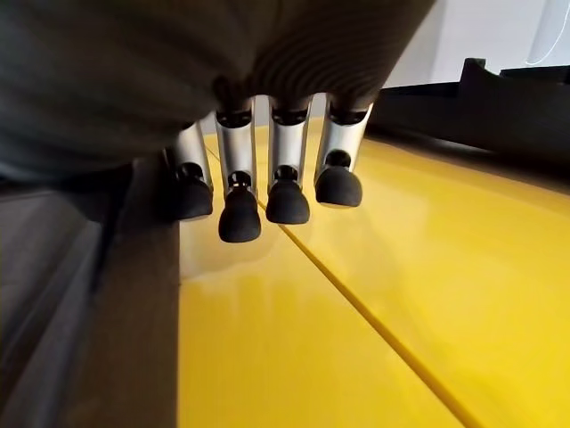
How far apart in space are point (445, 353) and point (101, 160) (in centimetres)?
11.6

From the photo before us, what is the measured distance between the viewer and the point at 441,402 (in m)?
0.081

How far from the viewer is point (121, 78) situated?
0.049 metres

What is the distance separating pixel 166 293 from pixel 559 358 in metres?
0.127

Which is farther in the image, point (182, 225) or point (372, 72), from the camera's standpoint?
point (182, 225)

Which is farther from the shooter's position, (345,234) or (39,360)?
(345,234)

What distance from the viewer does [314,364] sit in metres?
0.095

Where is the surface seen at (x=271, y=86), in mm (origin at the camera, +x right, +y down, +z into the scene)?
(0, -34, 68)

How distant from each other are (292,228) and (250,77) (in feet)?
0.390

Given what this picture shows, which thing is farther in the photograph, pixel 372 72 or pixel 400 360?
pixel 400 360

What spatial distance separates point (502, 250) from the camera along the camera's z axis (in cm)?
14.3

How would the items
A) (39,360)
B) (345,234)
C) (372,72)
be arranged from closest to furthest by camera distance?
(39,360), (372,72), (345,234)

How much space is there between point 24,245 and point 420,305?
5.00 inches

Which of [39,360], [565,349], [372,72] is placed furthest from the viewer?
[565,349]

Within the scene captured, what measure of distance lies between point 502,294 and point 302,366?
0.090 meters

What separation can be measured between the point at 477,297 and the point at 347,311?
0.054 m

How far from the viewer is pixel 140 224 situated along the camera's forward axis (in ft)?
0.238

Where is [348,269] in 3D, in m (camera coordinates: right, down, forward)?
(0.038, 0.021, 0.137)

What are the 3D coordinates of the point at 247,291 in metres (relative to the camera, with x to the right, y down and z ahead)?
(-0.011, 0.029, 0.129)

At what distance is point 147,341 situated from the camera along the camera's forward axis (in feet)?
0.228

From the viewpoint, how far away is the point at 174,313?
0.284ft

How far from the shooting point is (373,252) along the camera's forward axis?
0.148m

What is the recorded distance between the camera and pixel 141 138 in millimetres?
62
